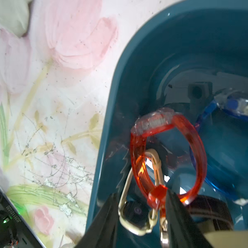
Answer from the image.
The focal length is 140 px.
Per the wrist feed, pointing the jaws at the blue watch @ 244,107 needs a move up.
To reach the blue watch @ 244,107, the hand has to go right.
